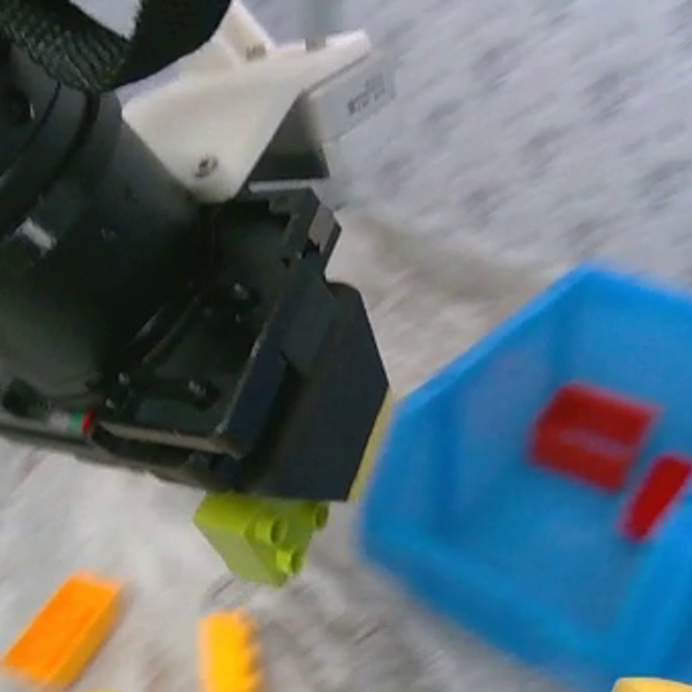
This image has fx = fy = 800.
**Question:** If the small orange brick at column 70, row 629 and the orange-yellow brick at column 228, row 644 swapped places, on which side of the orange-yellow brick at column 228, row 644 would the small orange brick at column 70, row 629 then be in the image, left or right?
**Answer:** right

**Question:** Would the green brick at column 261, row 538 lead if the green brick at column 261, row 538 and the small orange brick at column 70, row 629 got reeled in toward the camera together?
**Answer:** yes

**Question:** After exchanging the positions of the green brick at column 261, row 538 and the small orange brick at column 70, row 629, would the camera see the small orange brick at column 70, row 629 as the more distant of the two?
**Answer:** no

